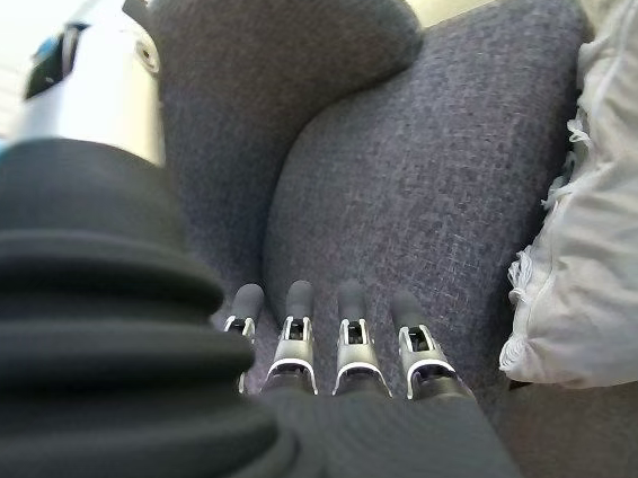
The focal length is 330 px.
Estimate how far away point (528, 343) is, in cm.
31.3
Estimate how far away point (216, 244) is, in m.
0.721
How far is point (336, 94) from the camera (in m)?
0.609
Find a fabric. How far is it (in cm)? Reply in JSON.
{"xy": [605, 293], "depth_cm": 27.8}
